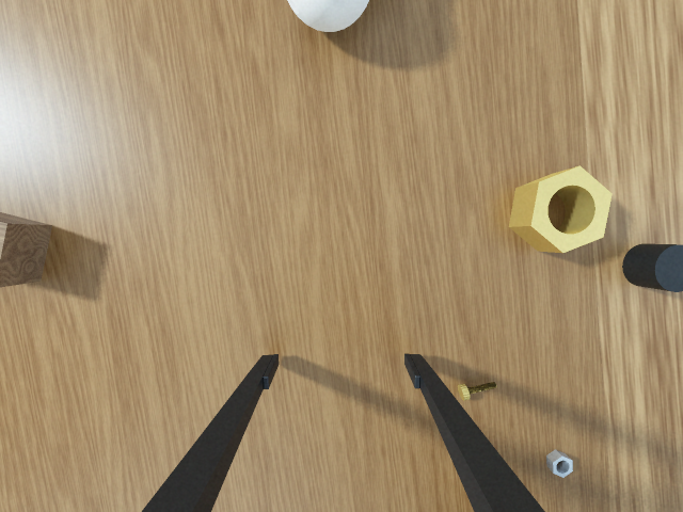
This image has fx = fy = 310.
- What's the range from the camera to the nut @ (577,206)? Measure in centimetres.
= 14
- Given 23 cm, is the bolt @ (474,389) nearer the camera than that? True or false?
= true
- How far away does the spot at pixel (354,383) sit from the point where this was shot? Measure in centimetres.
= 15
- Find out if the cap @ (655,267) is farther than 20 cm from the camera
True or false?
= false
